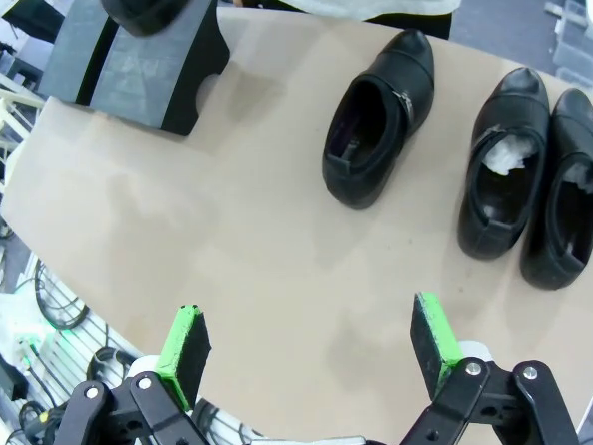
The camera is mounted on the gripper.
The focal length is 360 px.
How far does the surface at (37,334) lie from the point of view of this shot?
27.6 in

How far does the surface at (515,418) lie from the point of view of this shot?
3.0 in

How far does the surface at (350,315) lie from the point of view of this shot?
16.1 in

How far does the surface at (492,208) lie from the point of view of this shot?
12.7 in

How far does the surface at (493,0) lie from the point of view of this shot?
56.9 in

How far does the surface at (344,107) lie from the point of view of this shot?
15.0 in

